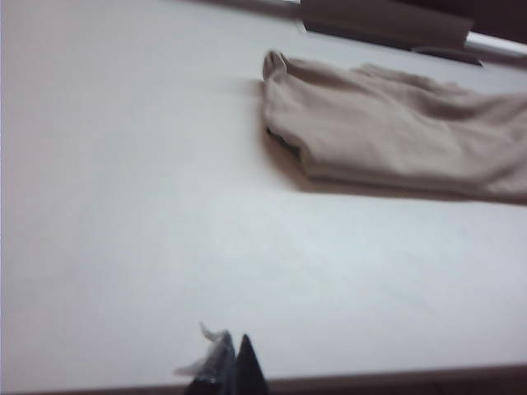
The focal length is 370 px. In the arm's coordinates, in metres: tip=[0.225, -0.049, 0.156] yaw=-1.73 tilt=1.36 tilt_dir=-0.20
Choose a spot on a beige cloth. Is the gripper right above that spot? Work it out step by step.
Beige cloth: pixel (370, 123)
Where the gripper would land: below the image
Offset right in the image ~ 0.130 m
Offset up in the image ~ 0.305 m
Image right, in the arm's axes = (cos(yaw), sin(yaw)) = (cos(-1.73), sin(-1.73)) = (-0.159, -0.987)
Image up, in the arm's axes = (-sin(yaw), cos(yaw)) = (0.987, -0.159)
Move = offset right * image right + offset up * image up = 0.130 * (-0.159, -0.987) + 0.305 * (0.987, -0.159) = (0.280, -0.177) m
Goal = tip + move = (0.225, -0.049) + (0.280, -0.177) = (0.505, -0.226) m
Distance to move = sqrt(0.280**2 + (-0.177)**2) = 0.331 m
Lined up (within 0.02 m)? 0.331 >= 0.02, so no
